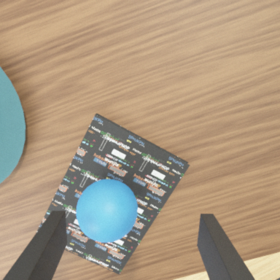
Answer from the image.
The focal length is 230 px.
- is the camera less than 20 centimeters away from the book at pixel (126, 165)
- No.
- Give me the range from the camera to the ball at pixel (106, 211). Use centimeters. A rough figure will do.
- 22 centimeters.
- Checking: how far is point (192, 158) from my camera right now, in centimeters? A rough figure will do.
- 28 centimeters.
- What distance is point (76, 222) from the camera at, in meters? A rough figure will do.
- 0.30 meters.
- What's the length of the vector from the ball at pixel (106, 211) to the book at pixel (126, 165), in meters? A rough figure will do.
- 0.07 meters.
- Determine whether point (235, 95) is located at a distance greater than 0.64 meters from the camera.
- No.
